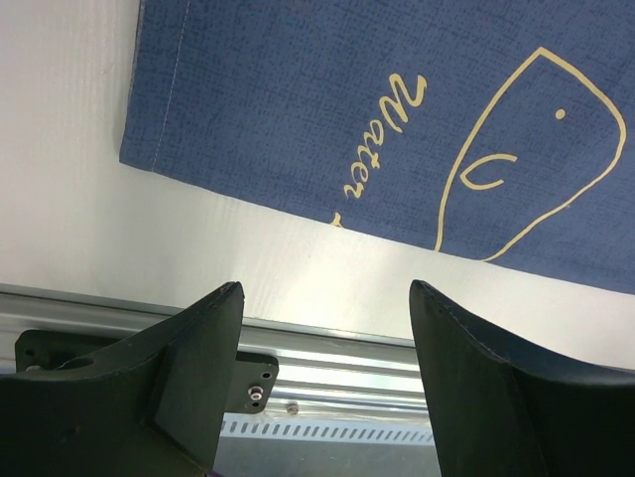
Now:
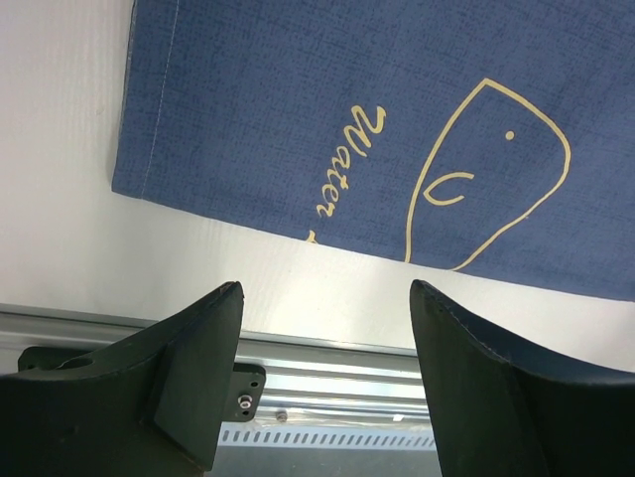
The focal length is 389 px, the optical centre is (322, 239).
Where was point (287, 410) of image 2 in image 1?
[298, 403]
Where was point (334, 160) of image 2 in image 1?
[367, 135]
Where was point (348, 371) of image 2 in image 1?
[365, 363]
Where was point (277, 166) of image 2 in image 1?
[303, 140]
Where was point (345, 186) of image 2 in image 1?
[376, 165]
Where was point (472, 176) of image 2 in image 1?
[515, 158]
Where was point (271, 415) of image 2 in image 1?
[282, 407]
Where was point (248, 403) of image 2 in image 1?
[259, 395]
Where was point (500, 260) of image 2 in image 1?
[535, 252]
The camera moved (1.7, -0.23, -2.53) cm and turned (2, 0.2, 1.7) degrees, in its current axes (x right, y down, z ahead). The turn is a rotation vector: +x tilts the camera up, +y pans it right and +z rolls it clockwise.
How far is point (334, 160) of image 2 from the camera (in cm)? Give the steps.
In image 1: (367, 135)
Lens distortion: small
Corrected for the turn = (367, 135) rotated by (-2, -0.2, -1.7) degrees = (362, 148)
Shift in x = 362 − 334 = 28 px
Pixels from centre = 362 − 322 = 40 px
Depth = (focal length × move right − pixels from centre × move ahead) / shift = (389 × 1.7 − 40 × (-2.53)) / 28 = (661.3 − (-101.2)) / 28 = 762.5 / 28 = 27.2 cm
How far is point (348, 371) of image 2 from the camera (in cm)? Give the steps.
In image 1: (365, 363)
Lens distortion: small
Corrected for the turn = (365, 363) rotated by (-2, -0.2, -1.7) degrees = (368, 377)
Shift in x = 368 − 348 = 20 px
Pixels from centre = 368 − 322 = 46 px
Depth = (focal length × move right − pixels from centre × move ahead) / shift = (389 × 1.7 − 46 × (-2.53)) / 20 = (661.3 − (-116.38)) / 20 = 777.68 / 20 = 38.9 cm
